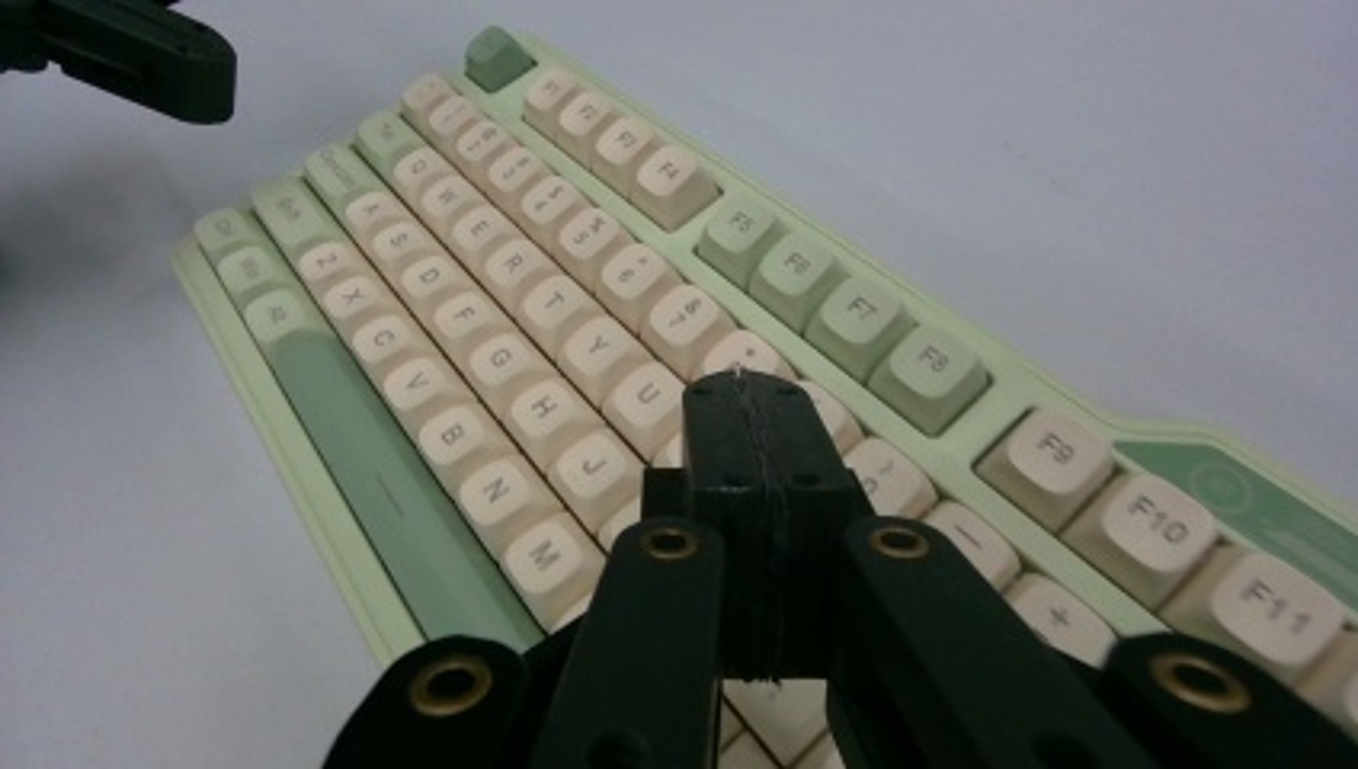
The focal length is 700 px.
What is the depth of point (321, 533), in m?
0.154
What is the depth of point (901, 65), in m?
0.260
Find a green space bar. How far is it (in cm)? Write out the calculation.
Position in the image: (459, 597)
Endpoints: (359, 525), (431, 477)
Apparent size = √((431 - 359)² + (525 - 477)²) = 87 px
Real size ≈ 1.8 cm
Depth = focal length · real size / apparent size = 700 · 1.8 / 87 = 14.5 cm
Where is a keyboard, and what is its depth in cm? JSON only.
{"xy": [472, 289], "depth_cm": 18.1}
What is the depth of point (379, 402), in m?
0.169
